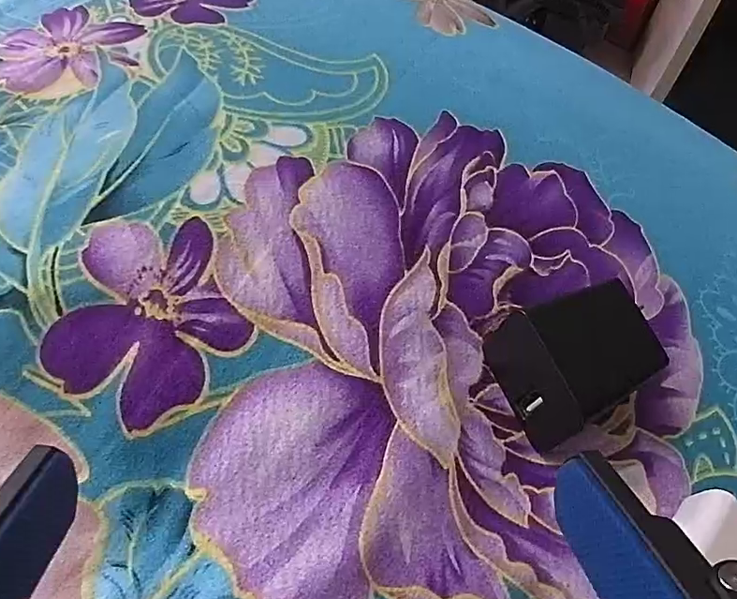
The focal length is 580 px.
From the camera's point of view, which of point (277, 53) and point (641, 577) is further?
point (277, 53)

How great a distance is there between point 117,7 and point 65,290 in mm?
177

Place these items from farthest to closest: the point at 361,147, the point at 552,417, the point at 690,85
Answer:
the point at 690,85 > the point at 361,147 > the point at 552,417

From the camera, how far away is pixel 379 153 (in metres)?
0.227

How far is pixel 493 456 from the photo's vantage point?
0.561 ft

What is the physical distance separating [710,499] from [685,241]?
12.7 cm

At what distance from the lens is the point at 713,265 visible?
23.2 cm

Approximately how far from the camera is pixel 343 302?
0.614ft

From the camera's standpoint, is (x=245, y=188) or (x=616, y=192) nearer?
(x=245, y=188)

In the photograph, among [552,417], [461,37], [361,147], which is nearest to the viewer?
[552,417]

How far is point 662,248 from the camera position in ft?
0.757

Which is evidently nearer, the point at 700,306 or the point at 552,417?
the point at 552,417

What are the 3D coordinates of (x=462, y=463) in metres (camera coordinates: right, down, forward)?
(0.029, 0.049, 0.166)

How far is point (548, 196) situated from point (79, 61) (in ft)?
0.719

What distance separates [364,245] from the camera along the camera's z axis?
0.660ft

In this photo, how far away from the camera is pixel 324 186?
211 mm

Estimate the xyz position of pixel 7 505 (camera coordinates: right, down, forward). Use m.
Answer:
(-0.059, 0.035, 0.077)

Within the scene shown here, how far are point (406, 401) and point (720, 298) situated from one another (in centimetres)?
15.6

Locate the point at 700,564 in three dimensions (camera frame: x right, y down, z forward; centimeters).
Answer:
(5.3, 4.1, 7.2)

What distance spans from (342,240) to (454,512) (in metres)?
0.099

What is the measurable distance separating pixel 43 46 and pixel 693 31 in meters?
0.858

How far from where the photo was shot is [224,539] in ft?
0.464

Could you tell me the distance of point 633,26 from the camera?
1090 mm
